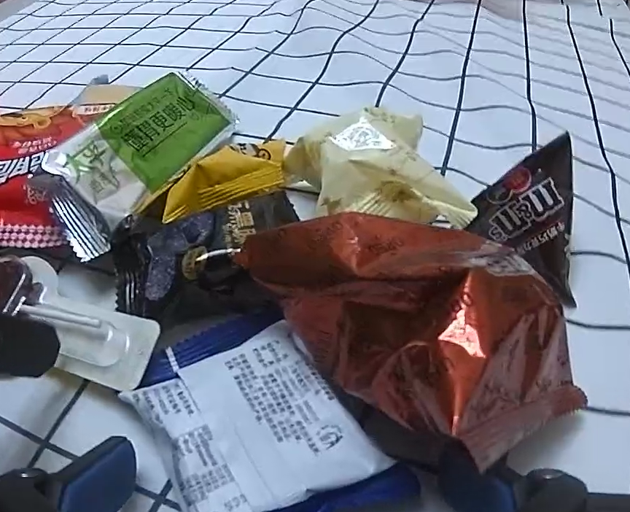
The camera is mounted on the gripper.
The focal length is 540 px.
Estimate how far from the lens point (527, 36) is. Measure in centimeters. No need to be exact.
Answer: approx. 43 centimeters
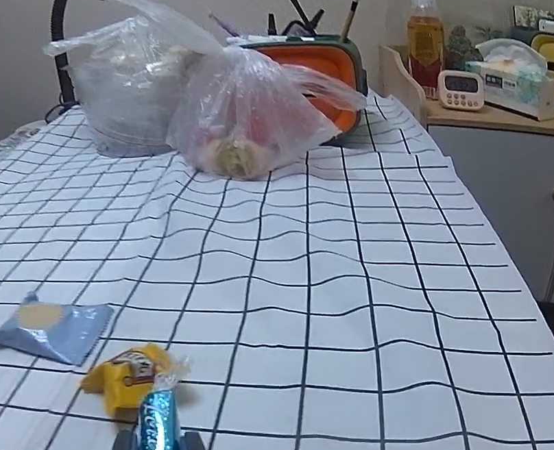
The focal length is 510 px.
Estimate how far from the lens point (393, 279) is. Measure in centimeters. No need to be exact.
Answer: approx. 41 centimeters
